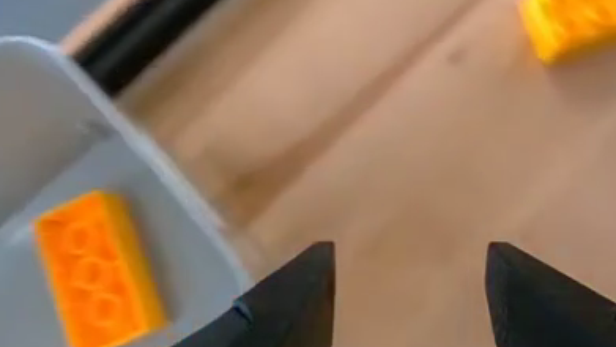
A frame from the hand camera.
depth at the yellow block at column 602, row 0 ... 8.4 in
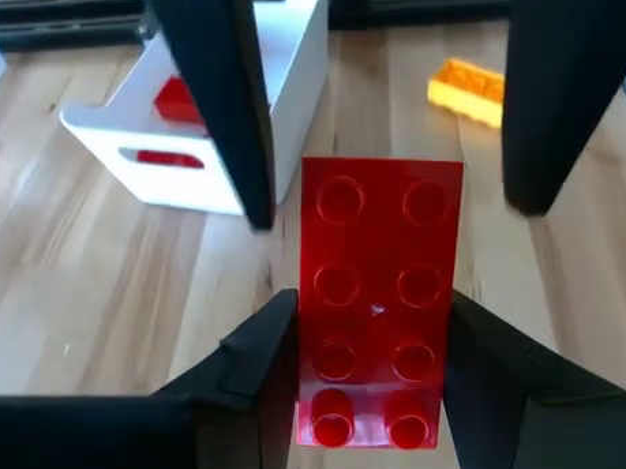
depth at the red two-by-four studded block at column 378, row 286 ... 3.5 in
